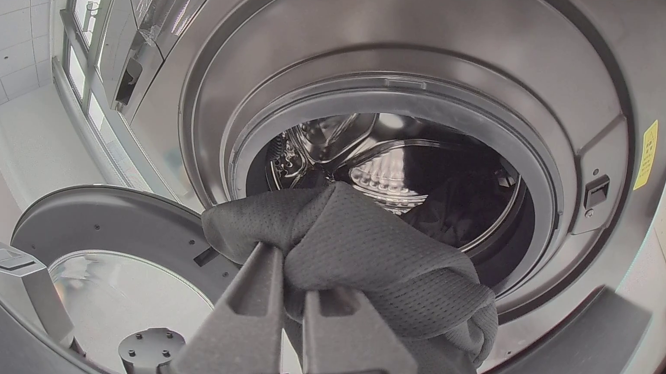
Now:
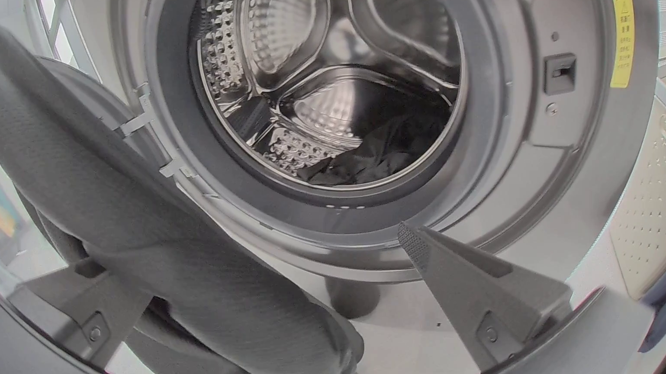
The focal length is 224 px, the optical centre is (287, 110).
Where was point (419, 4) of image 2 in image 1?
hidden
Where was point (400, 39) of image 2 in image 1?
hidden
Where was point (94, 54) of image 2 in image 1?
[162, 170]
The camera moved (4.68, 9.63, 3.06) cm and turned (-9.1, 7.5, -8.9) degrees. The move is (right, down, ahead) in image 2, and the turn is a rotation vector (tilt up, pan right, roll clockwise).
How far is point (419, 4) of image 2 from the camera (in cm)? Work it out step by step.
In image 1: hidden, so can't triangulate
Depth by eye ~ 32.2 cm
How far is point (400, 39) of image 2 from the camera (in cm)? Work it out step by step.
In image 1: hidden, so can't triangulate
Depth by eye ~ 35.3 cm
